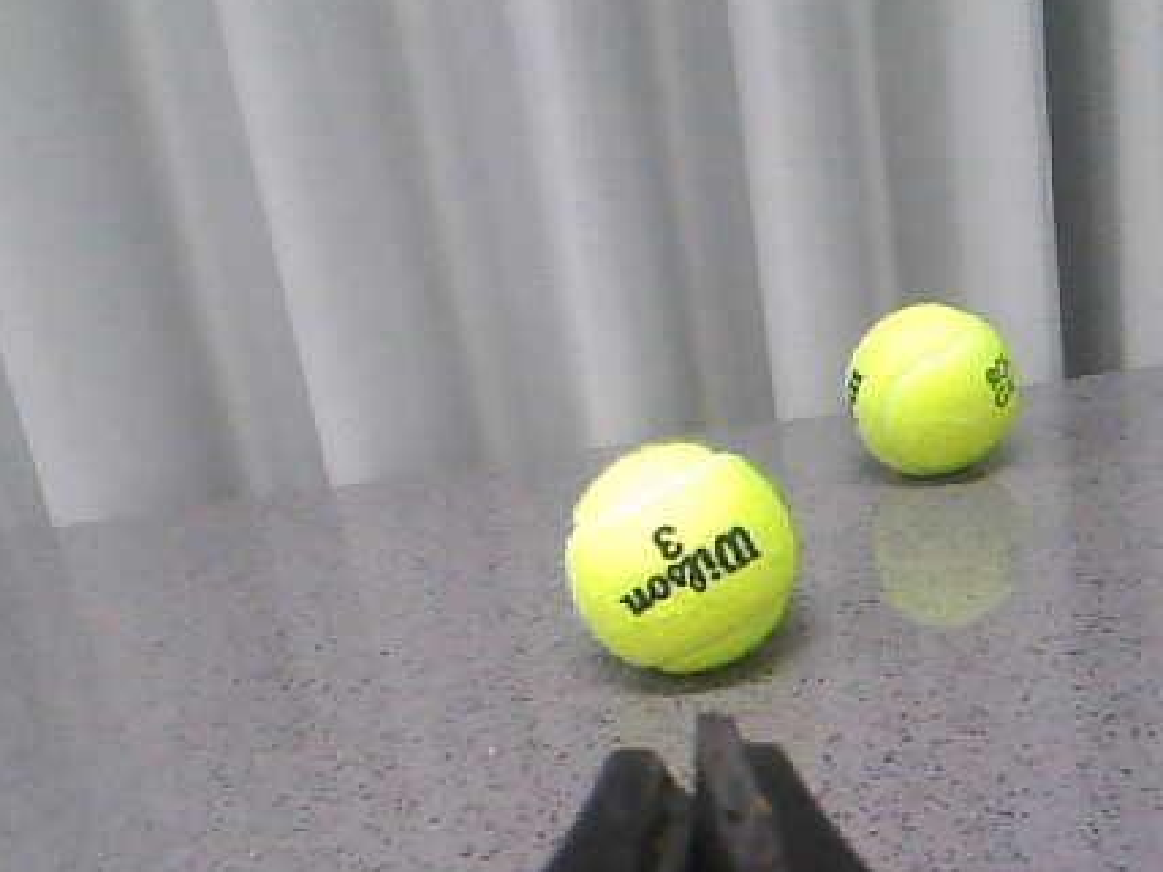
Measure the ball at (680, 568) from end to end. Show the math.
Actual size: about 6.6 cm
Endpoints: (680, 444), (680, 672)
Size in pixels = 672 - 444 = 228 px
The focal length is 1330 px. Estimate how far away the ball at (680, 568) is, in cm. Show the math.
Depth = focal length * actual size / size in pixels = 1330 * 6.6 / 228 = 38.5 cm
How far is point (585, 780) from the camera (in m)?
0.345
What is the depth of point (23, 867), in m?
0.349
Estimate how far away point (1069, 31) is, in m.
0.639
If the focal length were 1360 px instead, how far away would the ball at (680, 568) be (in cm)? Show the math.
Depth = focal length * actual size / size in pixels = 1360 * 6.6 / 228 = 39.4 cm
